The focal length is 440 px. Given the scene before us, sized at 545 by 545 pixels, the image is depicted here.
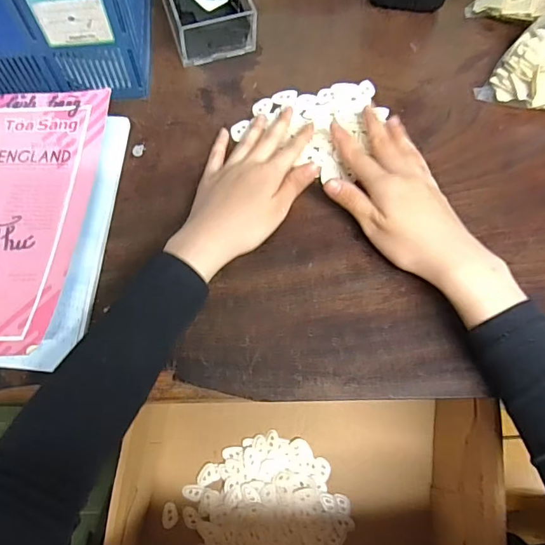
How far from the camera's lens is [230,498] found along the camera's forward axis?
0.47 meters

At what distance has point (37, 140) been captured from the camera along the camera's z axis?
385mm

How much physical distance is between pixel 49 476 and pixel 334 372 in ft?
0.73

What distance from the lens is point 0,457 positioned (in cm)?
27.1

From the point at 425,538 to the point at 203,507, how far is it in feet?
0.79

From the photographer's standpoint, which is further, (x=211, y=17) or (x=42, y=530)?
(x=211, y=17)

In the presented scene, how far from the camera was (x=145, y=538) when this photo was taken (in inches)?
17.77

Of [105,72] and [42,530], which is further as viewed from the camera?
[105,72]

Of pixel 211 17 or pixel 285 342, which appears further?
pixel 211 17

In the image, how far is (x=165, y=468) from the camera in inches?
19.12

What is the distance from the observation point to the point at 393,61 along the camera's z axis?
1.608 ft

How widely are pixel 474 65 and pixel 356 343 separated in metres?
0.32

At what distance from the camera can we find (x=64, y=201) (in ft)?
1.18

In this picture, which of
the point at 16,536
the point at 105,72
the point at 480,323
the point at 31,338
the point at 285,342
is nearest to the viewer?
the point at 16,536

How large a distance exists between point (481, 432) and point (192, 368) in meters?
0.28

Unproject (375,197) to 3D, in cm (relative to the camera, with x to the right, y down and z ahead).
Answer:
(8.3, -6.1, 38.0)

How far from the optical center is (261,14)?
50.2 centimetres

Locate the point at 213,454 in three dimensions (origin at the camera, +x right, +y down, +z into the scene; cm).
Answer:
(-6.9, 21.0, 49.4)

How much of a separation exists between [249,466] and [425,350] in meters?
0.24

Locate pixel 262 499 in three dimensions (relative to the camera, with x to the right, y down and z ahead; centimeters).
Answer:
(-1.2, 24.9, 47.3)

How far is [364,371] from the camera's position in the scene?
1.189ft

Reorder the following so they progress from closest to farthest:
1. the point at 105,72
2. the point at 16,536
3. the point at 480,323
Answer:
1. the point at 16,536
2. the point at 480,323
3. the point at 105,72

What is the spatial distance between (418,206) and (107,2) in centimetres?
30.0
